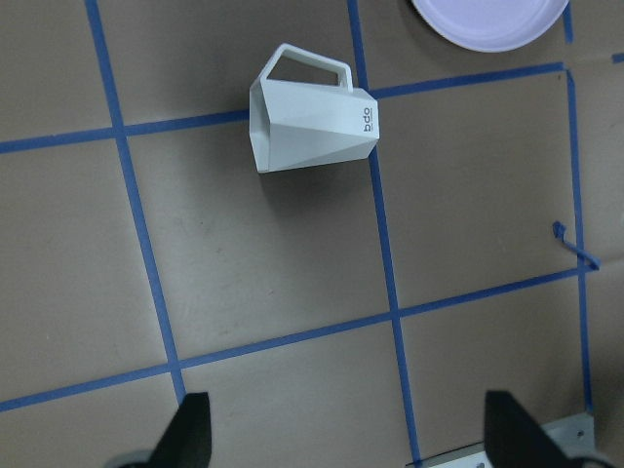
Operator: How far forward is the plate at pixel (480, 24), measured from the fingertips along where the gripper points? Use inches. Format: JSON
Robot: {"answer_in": 12.9}
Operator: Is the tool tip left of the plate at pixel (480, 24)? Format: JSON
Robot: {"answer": true}
